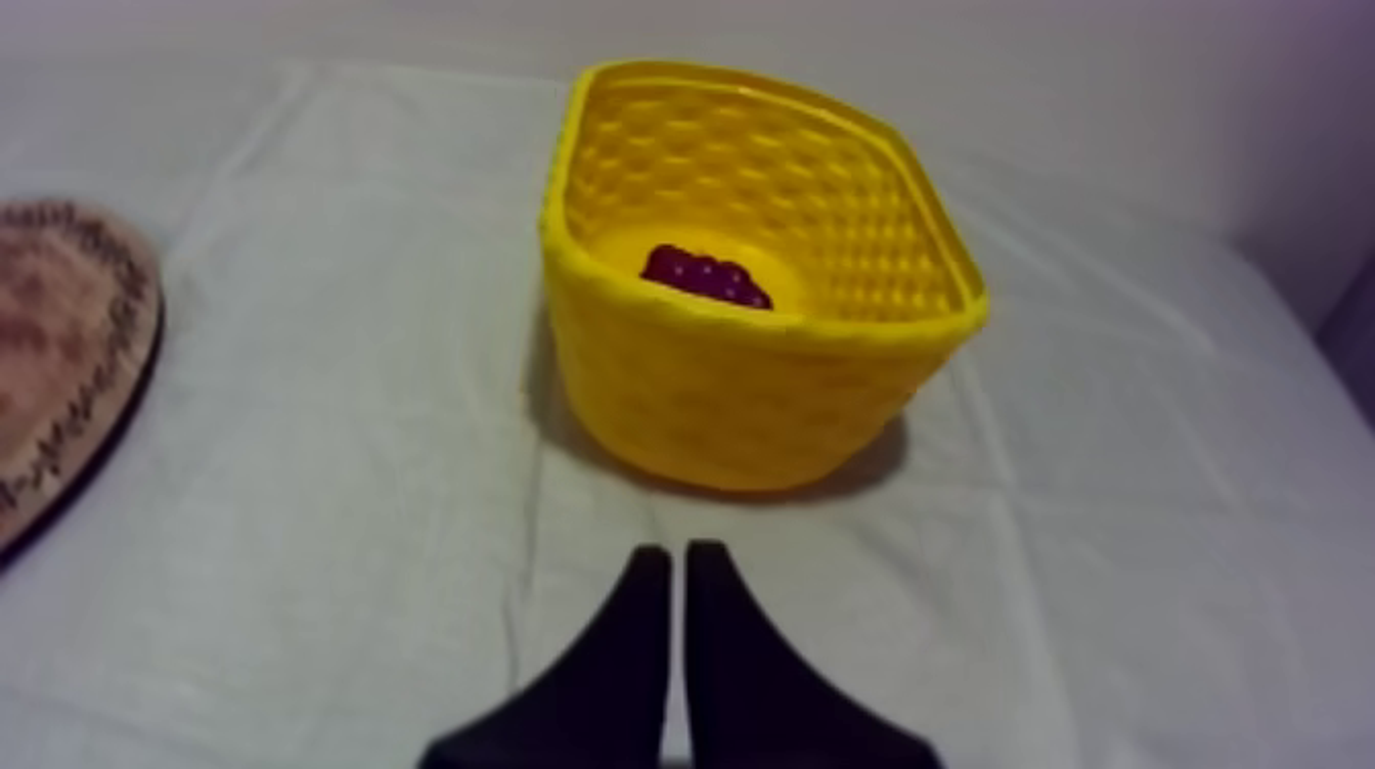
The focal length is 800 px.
Is the yellow basket at (719, 164) less than 67 mm in width? no
Versus the round wooden board at (78, 268), is the yellow basket at (719, 164) further right or further left in the image? right
